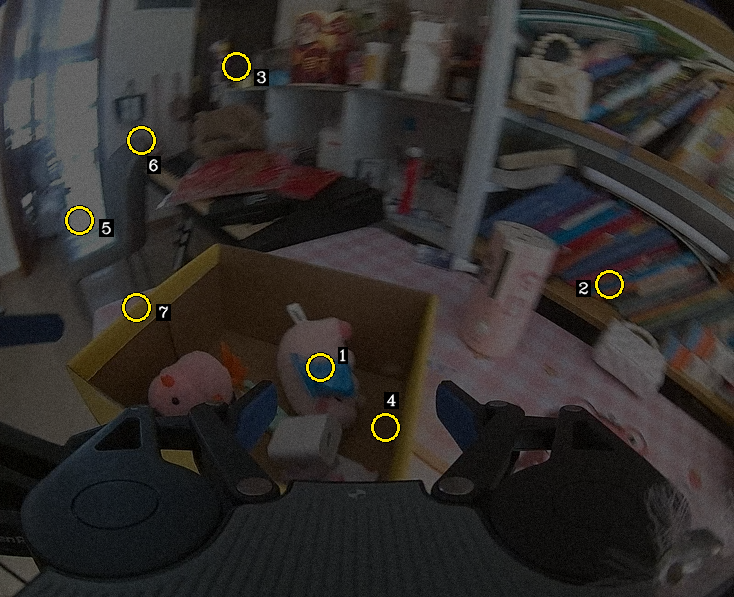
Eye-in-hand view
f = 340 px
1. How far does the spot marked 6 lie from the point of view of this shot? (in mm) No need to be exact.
1116 millimetres
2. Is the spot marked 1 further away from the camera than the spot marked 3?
Nope
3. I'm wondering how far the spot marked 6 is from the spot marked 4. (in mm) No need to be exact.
1474 millimetres
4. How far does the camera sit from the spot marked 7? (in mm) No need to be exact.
237 millimetres
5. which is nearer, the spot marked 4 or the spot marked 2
The spot marked 4
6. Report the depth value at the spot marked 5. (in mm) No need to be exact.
2090 millimetres
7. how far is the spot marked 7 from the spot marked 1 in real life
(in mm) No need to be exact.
160 millimetres
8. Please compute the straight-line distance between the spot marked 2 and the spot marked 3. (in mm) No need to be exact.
1904 millimetres
